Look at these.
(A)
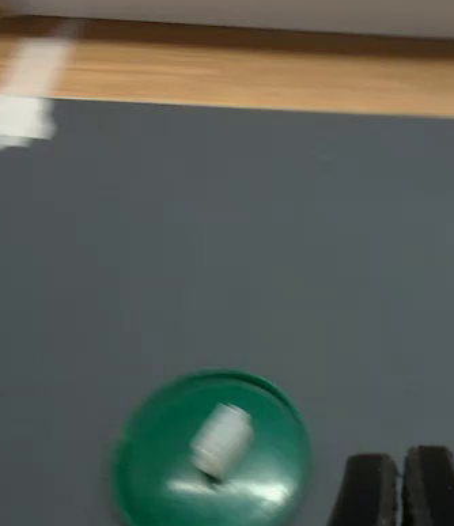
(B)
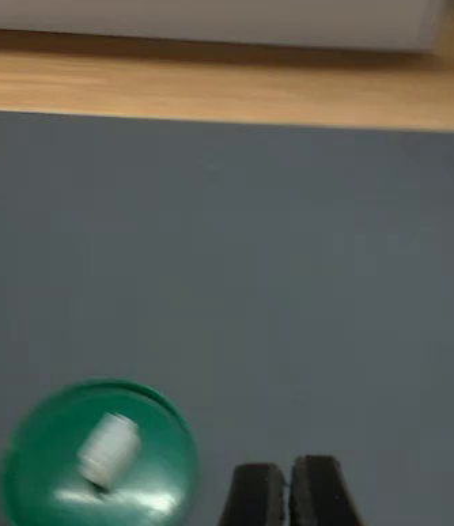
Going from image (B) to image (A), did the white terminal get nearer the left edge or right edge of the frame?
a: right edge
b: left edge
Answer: a
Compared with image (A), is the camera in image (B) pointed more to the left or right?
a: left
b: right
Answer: b
